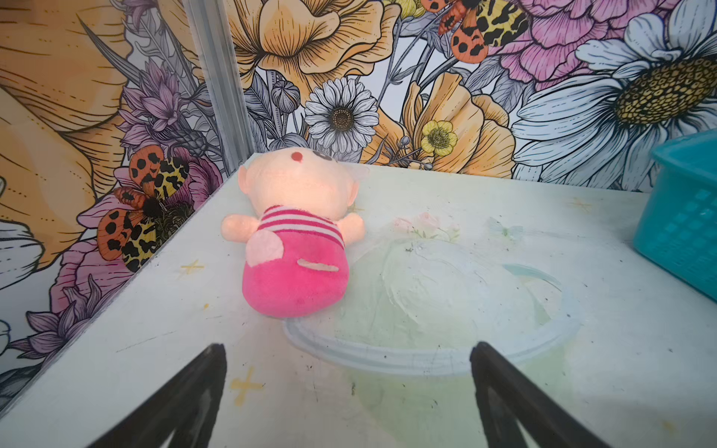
Out of the spot at (x=361, y=344) and the spot at (x=422, y=294), which one is the farther away? Answer: The spot at (x=422, y=294)
what's the real distance the spot at (x=605, y=296) to the spot at (x=422, y=294) Answer: 18.3 cm
Distance between the spot at (x=638, y=328) and the spot at (x=170, y=243) please Answer: 46.1 cm
distance the spot at (x=306, y=229) and the spot at (x=361, y=344) Answer: 9.8 cm
Along the optical axis, what's the offset from the spot at (x=306, y=229) to the spot at (x=605, y=296)? Answer: 4.4 cm
The spot at (x=170, y=243) is less than 37 cm from camera, true? Answer: Yes
